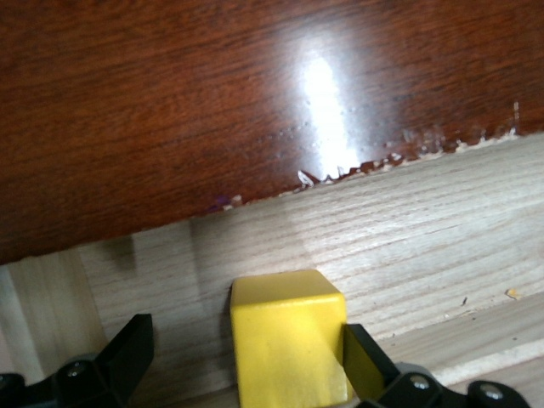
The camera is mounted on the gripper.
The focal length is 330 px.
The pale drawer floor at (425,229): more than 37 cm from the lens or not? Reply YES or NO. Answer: NO
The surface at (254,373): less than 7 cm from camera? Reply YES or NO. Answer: NO
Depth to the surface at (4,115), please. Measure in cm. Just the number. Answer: 9.1
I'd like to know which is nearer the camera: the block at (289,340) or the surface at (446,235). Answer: block at (289,340)
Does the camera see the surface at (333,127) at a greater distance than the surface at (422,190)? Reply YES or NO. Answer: NO
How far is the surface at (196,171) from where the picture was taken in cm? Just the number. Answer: 9.6
